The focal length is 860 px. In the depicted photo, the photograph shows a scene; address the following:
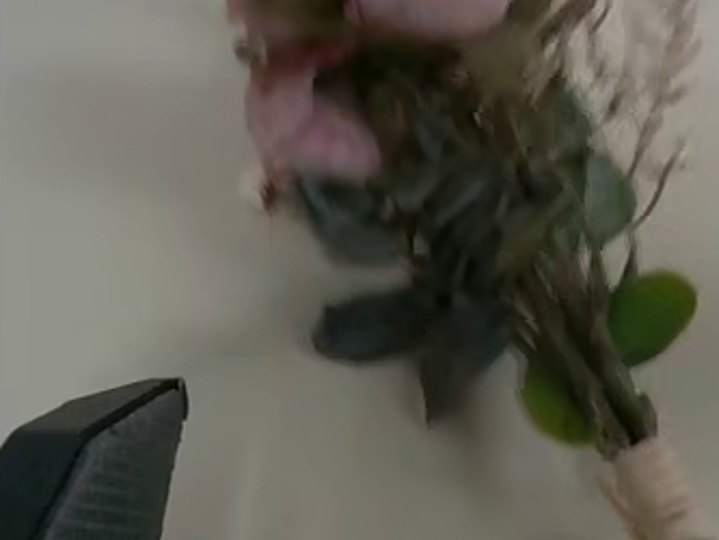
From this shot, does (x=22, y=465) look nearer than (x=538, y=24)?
Yes

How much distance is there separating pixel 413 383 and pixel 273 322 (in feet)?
0.12

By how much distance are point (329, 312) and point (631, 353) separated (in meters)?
0.07

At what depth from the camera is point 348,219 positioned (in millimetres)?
186

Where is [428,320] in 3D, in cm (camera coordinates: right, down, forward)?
(1.5, 1.2, 19.1)

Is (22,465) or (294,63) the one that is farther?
(294,63)

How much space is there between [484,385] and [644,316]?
4.0 centimetres

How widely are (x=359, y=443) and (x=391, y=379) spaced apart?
0.02m

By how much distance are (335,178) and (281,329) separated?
0.05m

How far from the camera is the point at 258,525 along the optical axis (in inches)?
7.37

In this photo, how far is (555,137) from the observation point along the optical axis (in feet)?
0.57

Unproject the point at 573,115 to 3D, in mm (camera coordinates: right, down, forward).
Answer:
(43, -31, 174)

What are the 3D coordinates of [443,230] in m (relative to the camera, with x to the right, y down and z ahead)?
(0.017, -0.008, 0.178)

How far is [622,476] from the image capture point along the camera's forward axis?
0.548 ft

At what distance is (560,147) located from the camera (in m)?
0.17

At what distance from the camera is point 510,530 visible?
0.606 ft

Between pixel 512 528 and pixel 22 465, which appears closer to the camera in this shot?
pixel 22 465

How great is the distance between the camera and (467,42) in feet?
0.54

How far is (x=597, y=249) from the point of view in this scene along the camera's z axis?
0.18 meters

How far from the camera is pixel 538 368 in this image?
18.3 centimetres

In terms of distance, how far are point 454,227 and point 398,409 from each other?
0.163 feet
